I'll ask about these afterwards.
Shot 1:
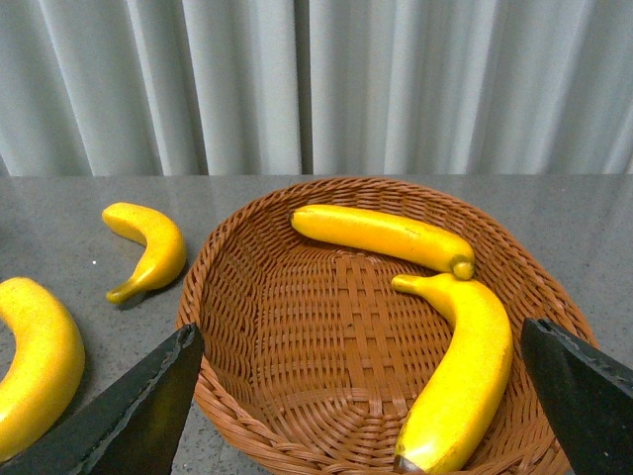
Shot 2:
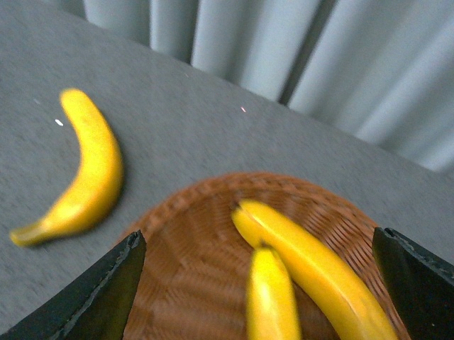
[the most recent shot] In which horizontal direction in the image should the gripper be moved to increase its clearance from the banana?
left
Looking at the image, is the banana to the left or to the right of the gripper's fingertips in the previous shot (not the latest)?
left
